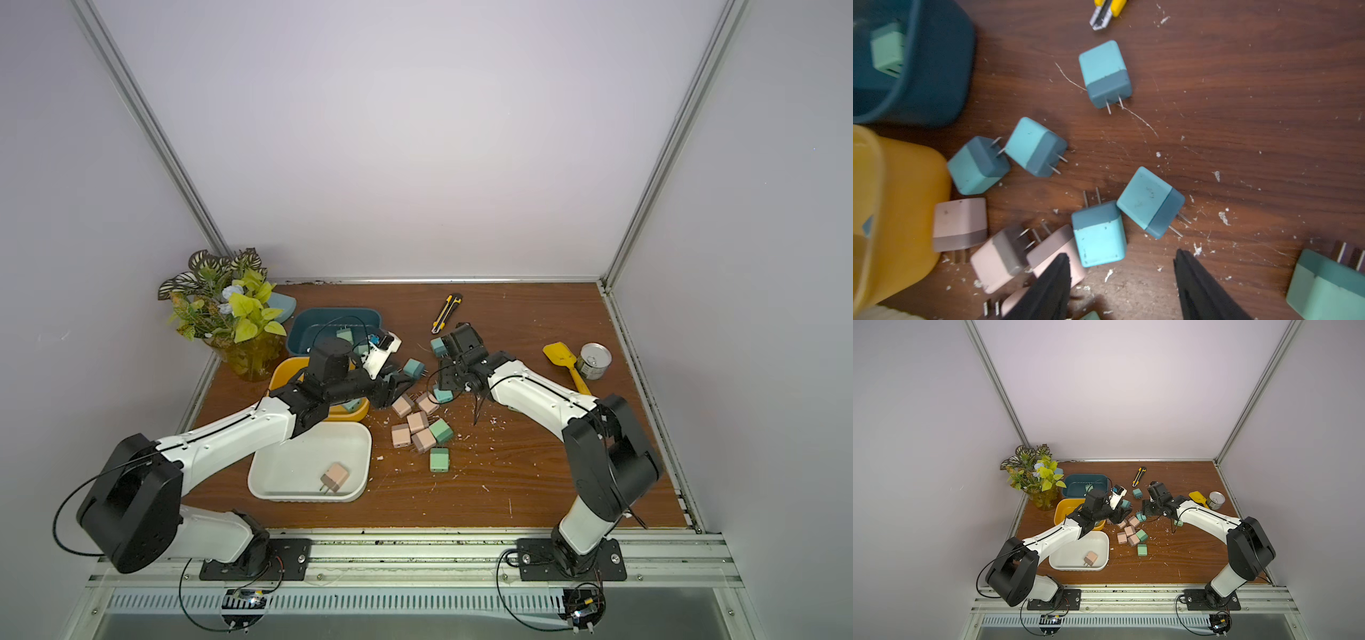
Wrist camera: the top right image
Along the line the hand is pointing, how far ahead of the fingertips does the teal plug at (1099, 238) lie? Round it. Counting only the direction the gripper points, the teal plug at (1099, 238) is ahead of the jaw tips by 5 cm.
Relative to the hand, does the teal plug at (1099, 238) fall on the left or right? To grasp the teal plug at (1099, 238), the jaws have to slide left.
